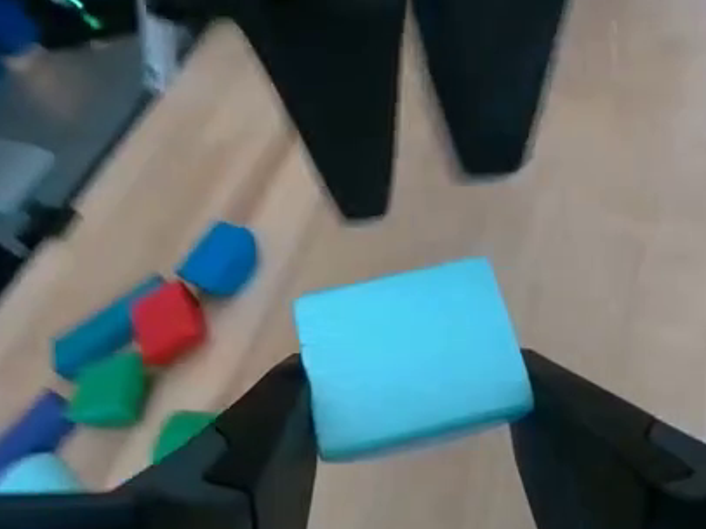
**Question:** Making a collage where they overlap and the real depth order is kept, which of the green block seen at 105,406 or the light teal block seen at 411,352 goes in front?
**Answer:** the light teal block

**Question:** Placing cropped thumbnails of the light teal block seen at 411,352 and the red cube seen at 167,314 side by side in their original left-to-right order, which would be at the left end, the light teal block seen at 411,352 or the red cube seen at 167,314?
**Answer:** the red cube

**Question:** If the green block seen at 105,406 were slid sideways to the nearer side edge of the photo, which edge would it reach, right or left?
**Answer:** left

**Question:** Does the left side of the frame lie nearer to the green block seen at 105,406 than the right side does?
**Answer:** yes

**Question:** For the red cube seen at 167,314 to have a smaller x coordinate than the light teal block seen at 411,352, which way must the x-axis increase across the image: left or right?
**Answer:** right

**Question:** If a lamp at the camera lit two equally pale objects, which would get less light, the green block seen at 105,406 or the light teal block seen at 411,352?
**Answer:** the green block

